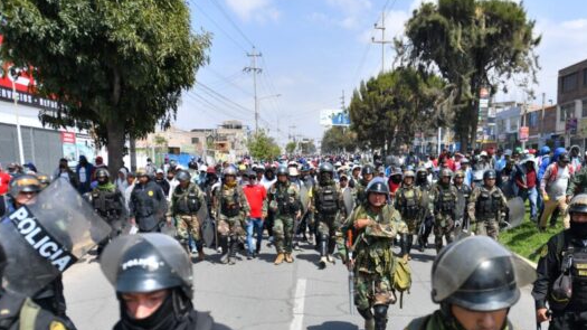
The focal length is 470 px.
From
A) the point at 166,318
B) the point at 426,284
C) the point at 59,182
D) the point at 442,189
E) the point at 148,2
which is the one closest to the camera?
the point at 166,318

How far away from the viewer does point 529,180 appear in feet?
35.9

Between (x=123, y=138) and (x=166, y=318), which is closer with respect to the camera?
(x=166, y=318)

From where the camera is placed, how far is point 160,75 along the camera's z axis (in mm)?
11119

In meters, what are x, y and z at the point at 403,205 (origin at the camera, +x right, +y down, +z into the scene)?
(2.01, 0.74, 8.37)

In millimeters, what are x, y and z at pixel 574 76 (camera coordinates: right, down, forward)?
(25336, -7967, 40811)

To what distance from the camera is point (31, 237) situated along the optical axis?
298 cm

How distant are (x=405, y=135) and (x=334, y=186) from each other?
3950cm

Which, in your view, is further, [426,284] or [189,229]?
[189,229]

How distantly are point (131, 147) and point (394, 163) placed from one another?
28.1 ft

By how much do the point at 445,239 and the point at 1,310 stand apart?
8289 mm

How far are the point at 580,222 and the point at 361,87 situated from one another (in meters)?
49.3

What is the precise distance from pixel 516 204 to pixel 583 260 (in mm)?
5115

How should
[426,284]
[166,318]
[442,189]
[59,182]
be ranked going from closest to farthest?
[166,318], [59,182], [426,284], [442,189]

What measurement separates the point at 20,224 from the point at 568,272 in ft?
12.0

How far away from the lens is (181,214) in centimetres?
884

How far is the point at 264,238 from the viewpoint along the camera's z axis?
11.9m

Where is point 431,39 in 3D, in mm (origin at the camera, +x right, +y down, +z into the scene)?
(7595, -6858, 25580)

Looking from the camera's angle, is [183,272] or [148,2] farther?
[148,2]

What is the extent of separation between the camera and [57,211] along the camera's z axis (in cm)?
308

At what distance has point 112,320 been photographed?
5632mm

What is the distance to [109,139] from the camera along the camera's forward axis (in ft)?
39.0

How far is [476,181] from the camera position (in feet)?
30.2
